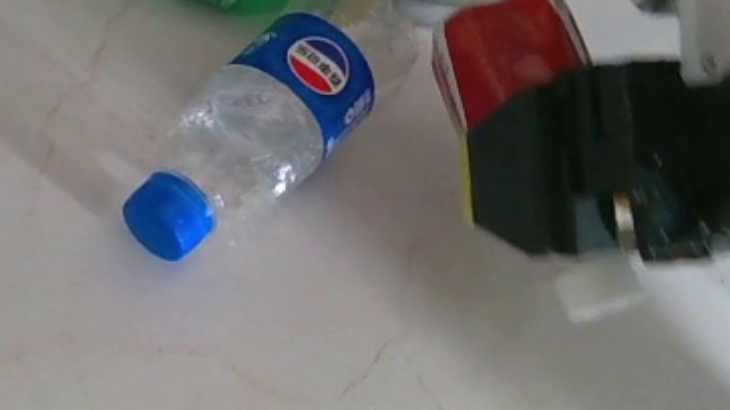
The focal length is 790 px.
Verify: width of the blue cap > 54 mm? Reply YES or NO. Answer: NO
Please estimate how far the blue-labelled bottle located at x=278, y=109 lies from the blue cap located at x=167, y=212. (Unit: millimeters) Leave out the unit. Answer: 59
